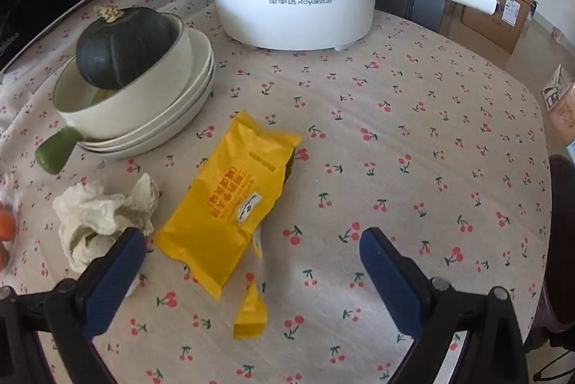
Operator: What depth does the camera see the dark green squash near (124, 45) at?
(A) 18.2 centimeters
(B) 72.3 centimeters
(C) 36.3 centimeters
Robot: A
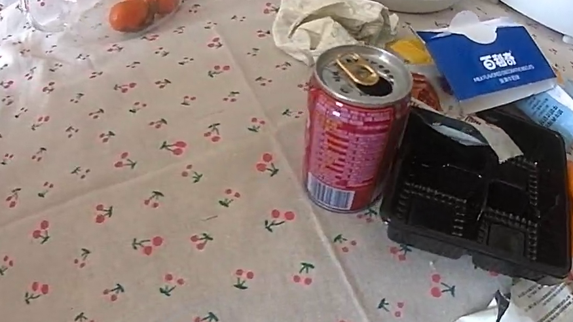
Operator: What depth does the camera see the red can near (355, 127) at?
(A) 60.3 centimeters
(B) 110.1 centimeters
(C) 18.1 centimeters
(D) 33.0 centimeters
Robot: C
